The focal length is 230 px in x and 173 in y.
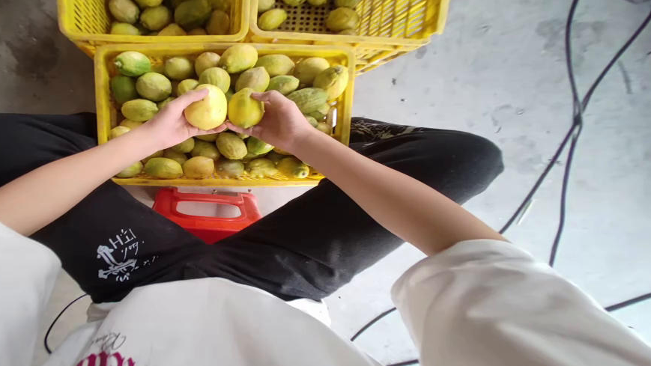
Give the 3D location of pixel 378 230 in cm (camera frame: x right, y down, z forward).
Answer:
(5.5, 7.4, 34.9)

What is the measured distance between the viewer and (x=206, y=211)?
0.66 metres

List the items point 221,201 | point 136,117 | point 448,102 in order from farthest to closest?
point 448,102, point 221,201, point 136,117

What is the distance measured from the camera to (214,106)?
10.95 inches

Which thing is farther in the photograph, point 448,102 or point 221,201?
point 448,102

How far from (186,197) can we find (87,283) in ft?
1.12

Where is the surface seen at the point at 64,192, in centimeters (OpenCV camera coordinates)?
(-23.5, 1.6, 14.5)

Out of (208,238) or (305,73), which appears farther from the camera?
(305,73)

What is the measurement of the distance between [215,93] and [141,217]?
25.9 centimetres

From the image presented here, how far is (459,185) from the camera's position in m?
0.35

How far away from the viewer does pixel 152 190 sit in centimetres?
58.4

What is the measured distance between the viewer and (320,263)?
0.35 metres

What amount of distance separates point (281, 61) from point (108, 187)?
16.58 inches

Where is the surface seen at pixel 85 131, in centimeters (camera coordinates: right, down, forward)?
(-42.6, -13.2, 29.9)

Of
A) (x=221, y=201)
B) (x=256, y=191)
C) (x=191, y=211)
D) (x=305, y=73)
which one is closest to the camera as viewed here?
(x=305, y=73)

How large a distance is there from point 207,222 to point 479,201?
3.134 ft

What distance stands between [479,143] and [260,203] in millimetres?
503

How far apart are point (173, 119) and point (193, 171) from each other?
19.9 centimetres

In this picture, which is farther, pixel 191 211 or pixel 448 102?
pixel 448 102

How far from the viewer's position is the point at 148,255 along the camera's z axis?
0.27 metres

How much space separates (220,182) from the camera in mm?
432

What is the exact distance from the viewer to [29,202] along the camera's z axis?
0.12m

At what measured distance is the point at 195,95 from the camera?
25.2 centimetres
